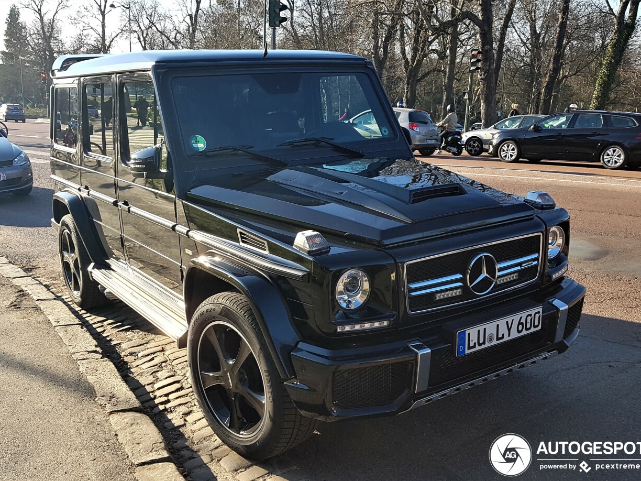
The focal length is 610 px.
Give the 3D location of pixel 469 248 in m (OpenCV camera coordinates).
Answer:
(0.72, 0.04, 2.98)

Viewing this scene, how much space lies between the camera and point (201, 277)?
3.47m

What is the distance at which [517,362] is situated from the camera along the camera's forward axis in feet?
10.5

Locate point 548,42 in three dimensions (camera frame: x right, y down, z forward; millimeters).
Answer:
(18954, -16511, 51036)

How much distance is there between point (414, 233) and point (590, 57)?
51031 millimetres

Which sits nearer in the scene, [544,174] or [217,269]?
[217,269]

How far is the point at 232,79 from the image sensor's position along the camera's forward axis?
3.95 m

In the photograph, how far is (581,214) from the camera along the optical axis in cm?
997

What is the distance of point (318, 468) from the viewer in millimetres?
3189

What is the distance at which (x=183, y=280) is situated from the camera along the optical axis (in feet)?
12.4

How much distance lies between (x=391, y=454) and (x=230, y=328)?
1.10 metres

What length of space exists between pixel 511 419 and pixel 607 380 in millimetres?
923

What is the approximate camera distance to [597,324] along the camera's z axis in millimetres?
5094

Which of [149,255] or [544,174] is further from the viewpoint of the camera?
[544,174]

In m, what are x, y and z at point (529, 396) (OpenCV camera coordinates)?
(1.32, 0.98, 3.87)

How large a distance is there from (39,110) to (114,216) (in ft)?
273

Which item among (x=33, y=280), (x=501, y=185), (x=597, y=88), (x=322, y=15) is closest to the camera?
(x=33, y=280)

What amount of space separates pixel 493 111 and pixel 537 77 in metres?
30.2

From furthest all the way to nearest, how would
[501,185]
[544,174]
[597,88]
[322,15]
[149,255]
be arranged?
[322,15] → [597,88] → [544,174] → [501,185] → [149,255]

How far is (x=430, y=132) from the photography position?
68.1 ft

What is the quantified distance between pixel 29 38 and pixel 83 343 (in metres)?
80.1

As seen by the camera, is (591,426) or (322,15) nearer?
(591,426)

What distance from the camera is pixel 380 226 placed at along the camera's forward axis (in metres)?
2.93
